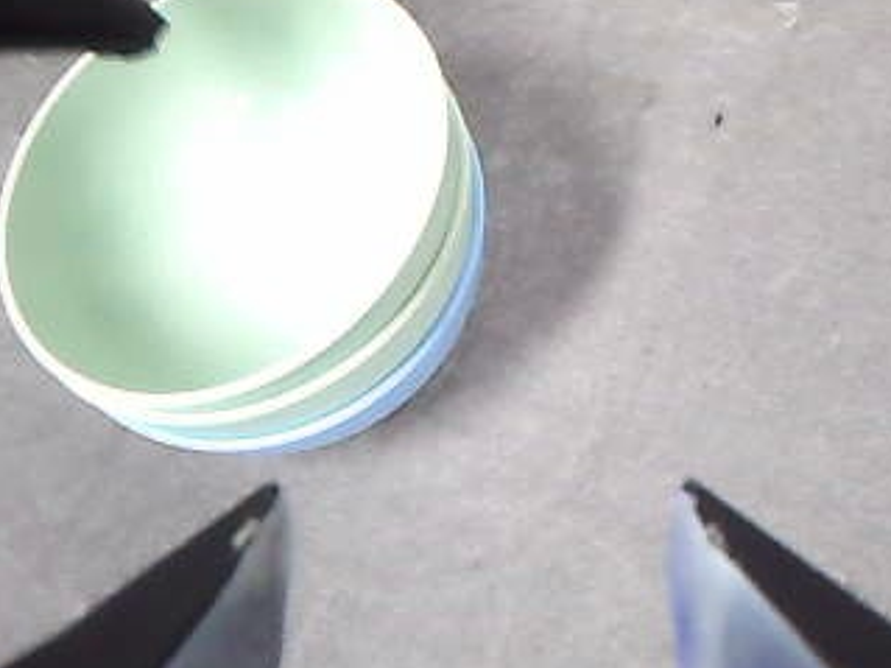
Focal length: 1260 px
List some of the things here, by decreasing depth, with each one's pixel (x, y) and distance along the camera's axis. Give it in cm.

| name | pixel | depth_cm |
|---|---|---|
| light blue bowl | [381, 401] | 35.1 |
| light green bowl | [319, 395] | 32.5 |

